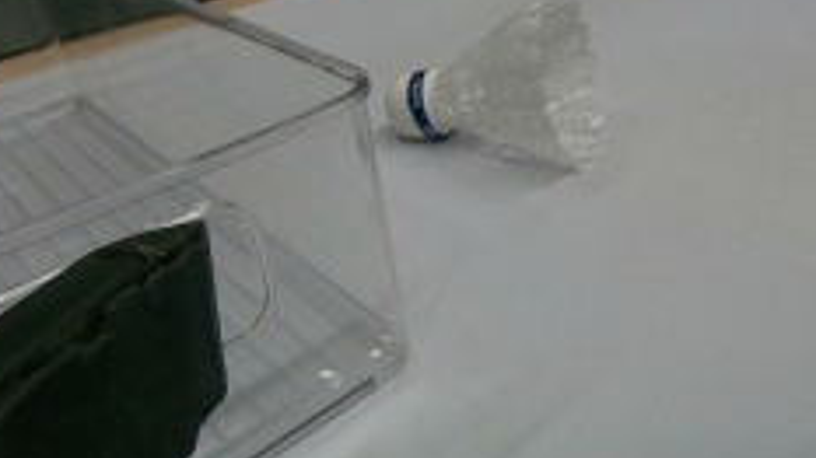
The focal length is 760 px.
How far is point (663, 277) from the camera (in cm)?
22.0
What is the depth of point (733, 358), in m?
0.193
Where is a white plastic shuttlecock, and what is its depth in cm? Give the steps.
Pixel: (513, 92)
Opposite edges: (474, 48), (539, 160)
Apparent size = sqrt((539 - 474)**2 + (160 - 48)**2) = 129 px
True size ~ 4.5 cm
Depth = focal length * true size / apparent size = 760 * 4.5 / 129 = 26.5 cm
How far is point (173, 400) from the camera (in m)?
0.080
